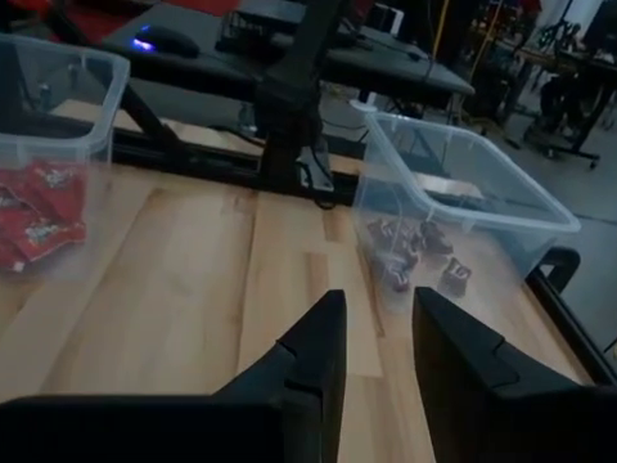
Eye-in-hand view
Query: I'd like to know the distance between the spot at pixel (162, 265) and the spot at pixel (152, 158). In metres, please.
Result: 0.210 metres.
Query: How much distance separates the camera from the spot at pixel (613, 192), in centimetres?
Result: 373.8 centimetres.
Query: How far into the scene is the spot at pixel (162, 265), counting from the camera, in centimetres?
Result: 44.4 centimetres.
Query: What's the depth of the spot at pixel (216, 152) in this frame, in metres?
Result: 0.640 metres.
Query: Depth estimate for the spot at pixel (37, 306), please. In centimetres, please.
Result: 36.8 centimetres.
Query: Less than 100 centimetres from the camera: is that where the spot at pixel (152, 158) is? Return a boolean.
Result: True
